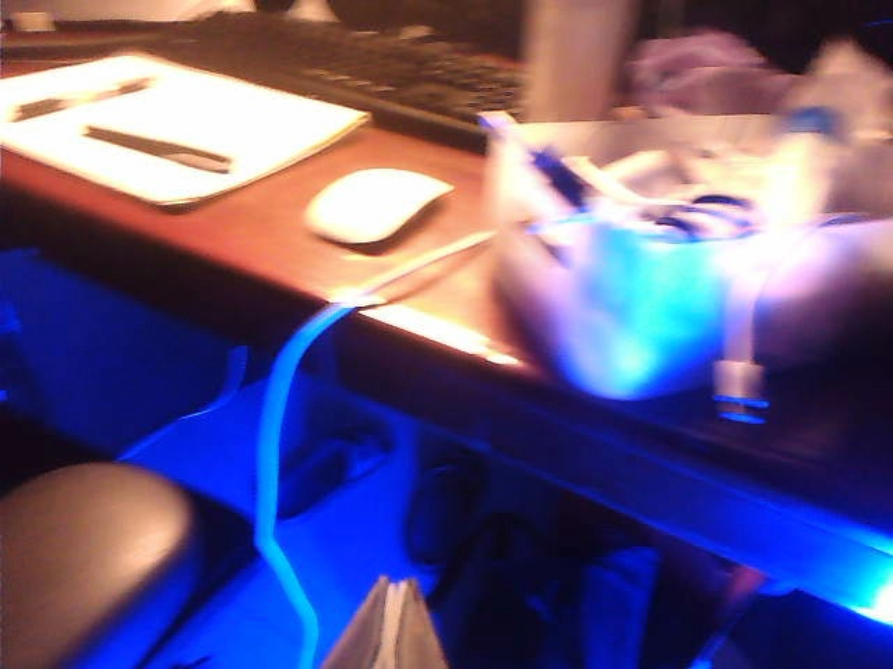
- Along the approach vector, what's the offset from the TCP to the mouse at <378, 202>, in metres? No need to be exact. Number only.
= 0.36
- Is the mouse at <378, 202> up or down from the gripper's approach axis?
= down
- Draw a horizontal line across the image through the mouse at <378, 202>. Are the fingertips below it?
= yes
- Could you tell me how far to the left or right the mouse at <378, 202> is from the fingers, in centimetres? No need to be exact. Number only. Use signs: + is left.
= 5
